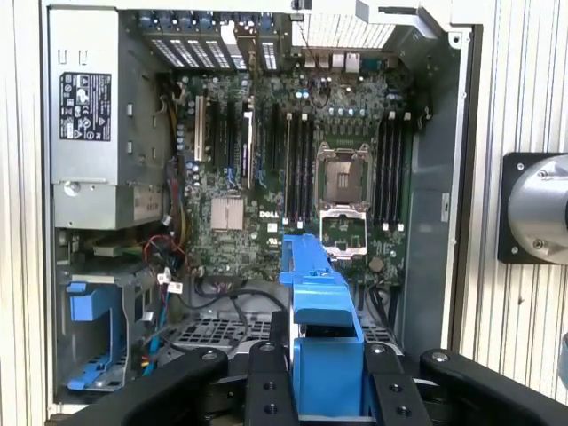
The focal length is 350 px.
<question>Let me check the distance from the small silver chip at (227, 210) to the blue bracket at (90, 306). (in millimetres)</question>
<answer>204</answer>
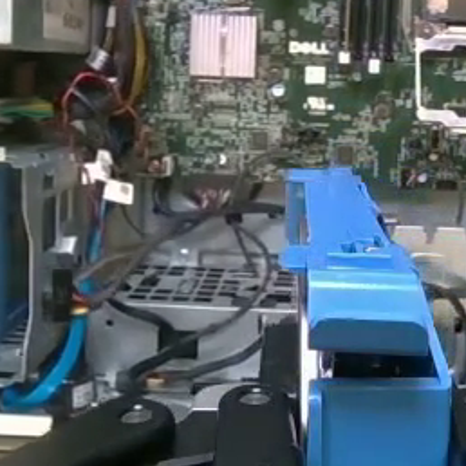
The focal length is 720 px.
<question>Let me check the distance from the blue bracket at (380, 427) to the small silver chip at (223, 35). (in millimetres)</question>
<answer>395</answer>
